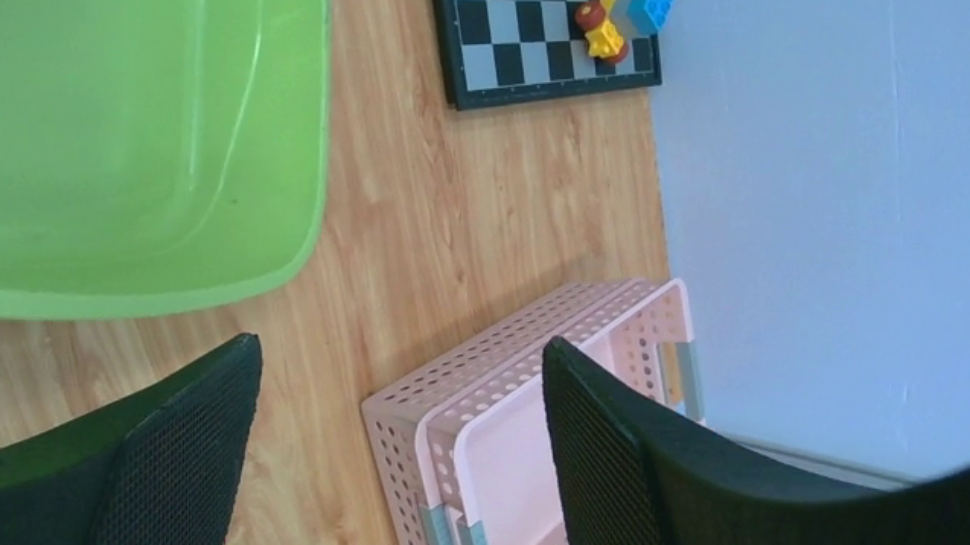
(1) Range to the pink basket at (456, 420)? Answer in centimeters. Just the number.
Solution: 41.5
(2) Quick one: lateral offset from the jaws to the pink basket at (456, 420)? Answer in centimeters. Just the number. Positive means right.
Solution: 2.5
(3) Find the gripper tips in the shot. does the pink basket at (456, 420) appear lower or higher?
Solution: lower
